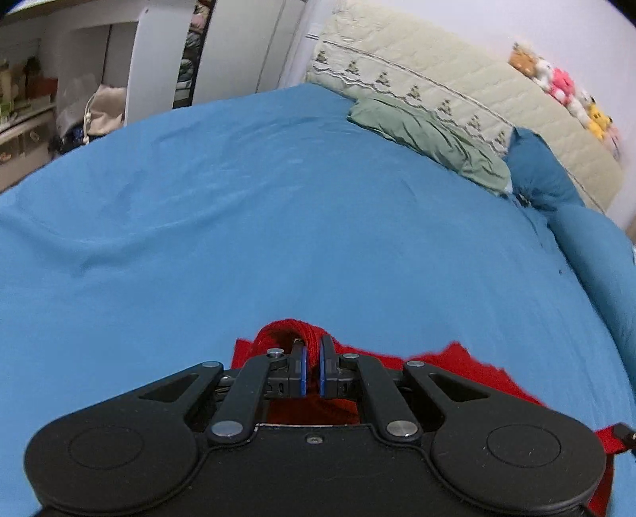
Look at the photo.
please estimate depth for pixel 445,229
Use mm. It's 484 mm away.
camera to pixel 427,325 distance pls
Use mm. About 290 mm from the camera.
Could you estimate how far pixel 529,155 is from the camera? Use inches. It's about 37.9 in away.
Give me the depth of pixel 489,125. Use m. Around 1.064 m.
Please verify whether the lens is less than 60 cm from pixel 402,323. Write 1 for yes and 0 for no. 1
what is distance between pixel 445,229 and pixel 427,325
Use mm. It comes to 260 mm.
